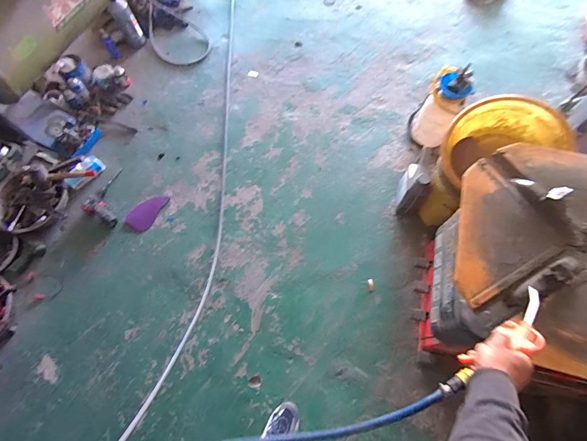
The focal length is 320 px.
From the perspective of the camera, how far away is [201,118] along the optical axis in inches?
71.67

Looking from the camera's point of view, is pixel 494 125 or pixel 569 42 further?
pixel 569 42

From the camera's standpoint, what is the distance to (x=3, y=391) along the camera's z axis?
1305 mm

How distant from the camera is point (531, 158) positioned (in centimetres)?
86.5

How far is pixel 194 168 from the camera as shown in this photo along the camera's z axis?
1.711 meters

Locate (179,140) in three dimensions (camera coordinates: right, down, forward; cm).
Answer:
(-62.6, -44.1, 177.6)

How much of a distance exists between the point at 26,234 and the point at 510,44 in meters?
2.945

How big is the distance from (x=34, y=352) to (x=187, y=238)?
78.1 centimetres

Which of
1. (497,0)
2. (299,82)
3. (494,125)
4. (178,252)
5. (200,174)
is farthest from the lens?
(497,0)

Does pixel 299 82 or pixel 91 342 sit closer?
pixel 91 342

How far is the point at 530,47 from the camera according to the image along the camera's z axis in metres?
2.034

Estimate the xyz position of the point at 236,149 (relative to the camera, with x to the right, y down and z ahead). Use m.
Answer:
(-0.307, -0.383, 1.729)

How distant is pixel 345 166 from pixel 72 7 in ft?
5.674

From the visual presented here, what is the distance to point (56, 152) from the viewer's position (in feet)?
5.579

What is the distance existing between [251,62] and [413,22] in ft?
3.694

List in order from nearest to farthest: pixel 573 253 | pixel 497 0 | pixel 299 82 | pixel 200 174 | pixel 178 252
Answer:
pixel 573 253 < pixel 178 252 < pixel 200 174 < pixel 299 82 < pixel 497 0

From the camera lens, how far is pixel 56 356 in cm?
136.0

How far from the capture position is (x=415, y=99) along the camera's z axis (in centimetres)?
184.2

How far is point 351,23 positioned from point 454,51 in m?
0.690

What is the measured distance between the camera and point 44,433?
1232 mm

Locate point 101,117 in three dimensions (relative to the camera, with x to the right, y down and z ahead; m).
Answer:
(-1.133, -0.605, 1.896)

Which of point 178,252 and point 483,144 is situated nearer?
point 483,144

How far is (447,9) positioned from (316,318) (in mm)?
2208
